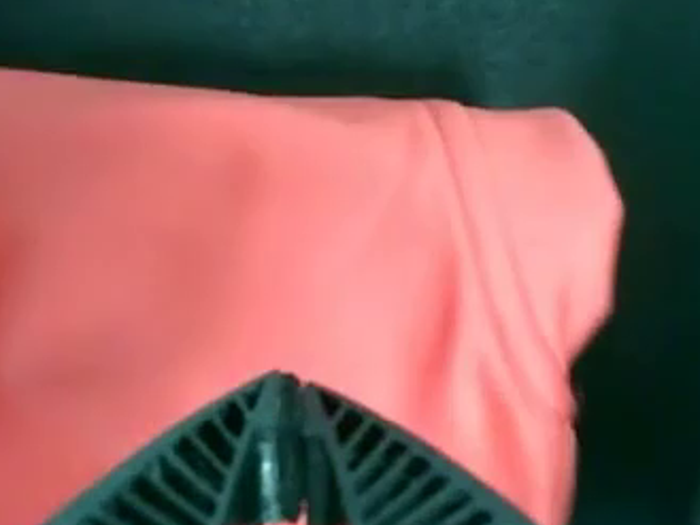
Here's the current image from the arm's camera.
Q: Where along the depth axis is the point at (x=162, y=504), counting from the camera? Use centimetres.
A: Around 10.5 cm.
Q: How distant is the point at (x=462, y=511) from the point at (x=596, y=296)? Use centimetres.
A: Around 11.3 cm.
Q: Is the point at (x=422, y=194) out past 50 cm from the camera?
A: Nope.
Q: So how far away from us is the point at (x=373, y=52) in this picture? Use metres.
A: Around 0.208 m.
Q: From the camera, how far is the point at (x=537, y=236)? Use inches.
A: Around 8.0 in.
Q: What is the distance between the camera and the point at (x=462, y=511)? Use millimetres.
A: Around 100 mm.
